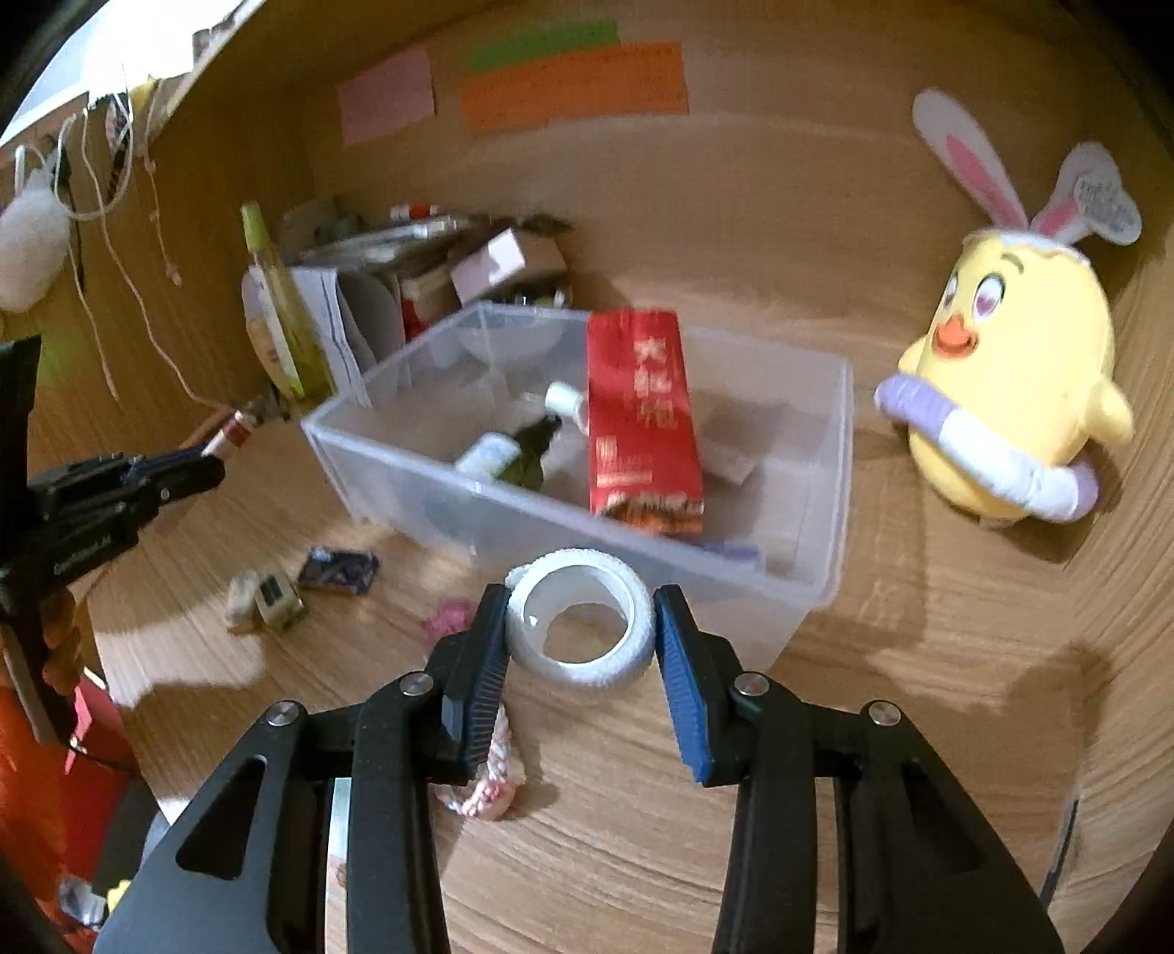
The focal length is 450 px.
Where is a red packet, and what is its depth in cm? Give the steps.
Location: (646, 472)
Opposite edges: (589, 422), (691, 420)
Size in the image = √((691 − 589)² + (422 − 420)²) = 102 px
Real size ≈ 5.4 cm
Distance from the camera = focal length × real size / size in the image = 450 × 5.4 / 102 = 23.8 cm
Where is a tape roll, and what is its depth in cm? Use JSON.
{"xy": [560, 581], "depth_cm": 11.8}
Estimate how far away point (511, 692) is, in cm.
18.0
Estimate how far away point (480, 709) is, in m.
0.074
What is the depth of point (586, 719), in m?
0.168
